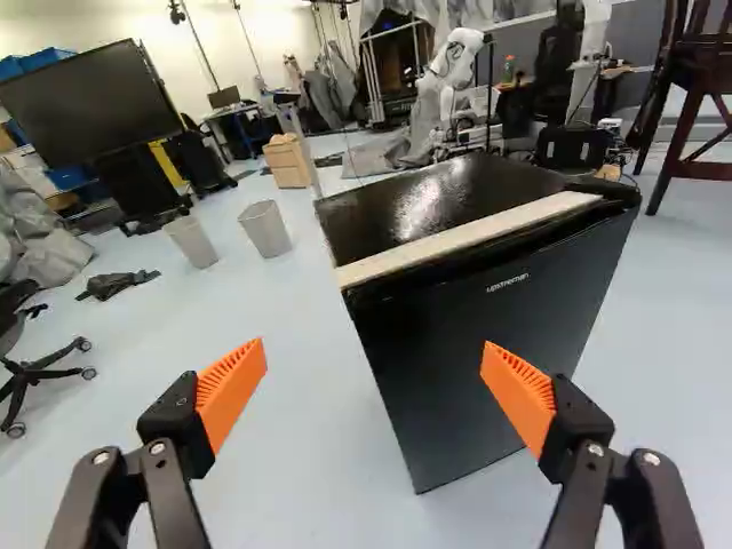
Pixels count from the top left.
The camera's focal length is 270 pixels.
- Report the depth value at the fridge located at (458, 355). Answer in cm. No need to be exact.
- roughly 48 cm
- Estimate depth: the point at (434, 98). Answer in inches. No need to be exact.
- roughly 96 in
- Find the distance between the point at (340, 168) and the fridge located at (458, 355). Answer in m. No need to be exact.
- roughly 4.05 m
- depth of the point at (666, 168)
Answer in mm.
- roughly 1507 mm
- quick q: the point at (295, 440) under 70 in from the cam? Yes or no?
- yes
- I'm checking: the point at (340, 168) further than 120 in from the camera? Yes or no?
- yes
